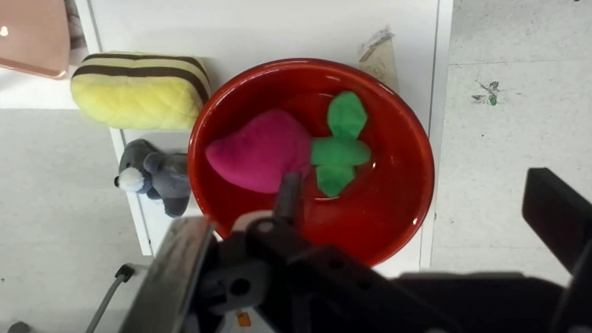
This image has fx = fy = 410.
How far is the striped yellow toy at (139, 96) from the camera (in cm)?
26.6
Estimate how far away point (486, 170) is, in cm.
119.8
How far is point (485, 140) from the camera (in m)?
1.159
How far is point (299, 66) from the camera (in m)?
0.232
